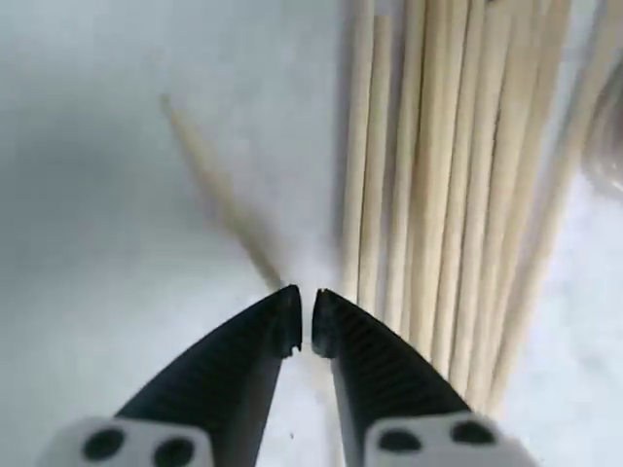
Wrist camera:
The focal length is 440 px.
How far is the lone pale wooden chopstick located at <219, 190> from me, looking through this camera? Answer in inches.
around 5.2 inches
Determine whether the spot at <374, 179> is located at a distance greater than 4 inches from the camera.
yes
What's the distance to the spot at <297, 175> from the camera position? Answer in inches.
around 5.3 inches
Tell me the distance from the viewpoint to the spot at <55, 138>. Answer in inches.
around 4.9 inches
